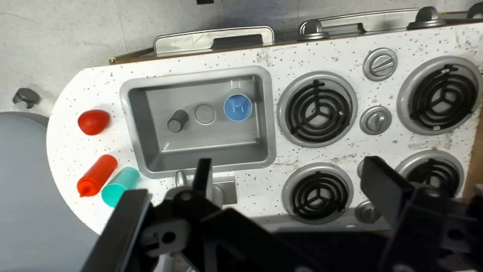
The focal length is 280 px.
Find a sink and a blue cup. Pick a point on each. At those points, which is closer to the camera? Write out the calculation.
Sink: at (200, 137), depth ≈ 55.3 cm
Blue cup: at (237, 107), depth ≈ 46.7 cm
Depths: 46.7 < 55.3
Closer: blue cup
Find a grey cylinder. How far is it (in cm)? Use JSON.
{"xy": [178, 121], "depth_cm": 48.2}
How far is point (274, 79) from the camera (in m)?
0.448
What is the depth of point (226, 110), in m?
0.469
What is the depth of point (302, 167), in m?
0.504
